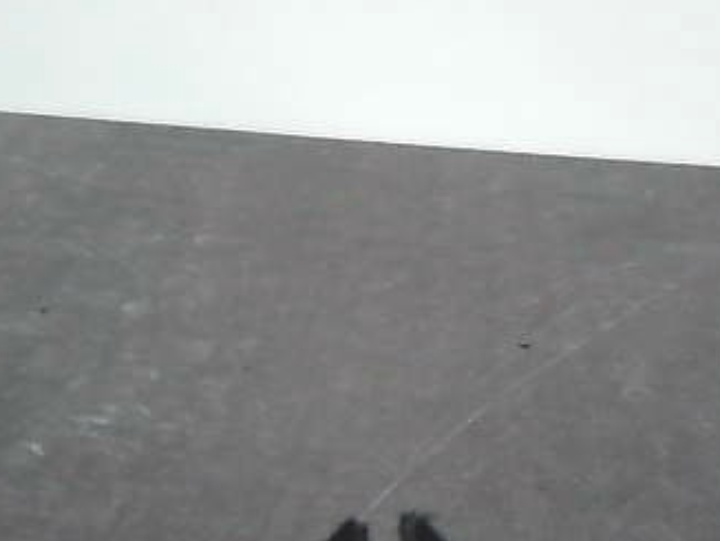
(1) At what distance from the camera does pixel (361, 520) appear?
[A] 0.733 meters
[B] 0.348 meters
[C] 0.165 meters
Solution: [B]
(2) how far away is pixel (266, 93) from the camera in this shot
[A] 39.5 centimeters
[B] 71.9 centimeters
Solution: [B]
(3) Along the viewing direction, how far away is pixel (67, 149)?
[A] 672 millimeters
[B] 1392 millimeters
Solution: [A]
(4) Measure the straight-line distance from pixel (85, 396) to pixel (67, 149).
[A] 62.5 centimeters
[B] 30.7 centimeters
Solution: [B]
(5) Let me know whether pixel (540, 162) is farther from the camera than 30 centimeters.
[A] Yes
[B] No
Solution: [A]
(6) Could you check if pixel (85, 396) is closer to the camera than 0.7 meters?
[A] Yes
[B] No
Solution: [A]
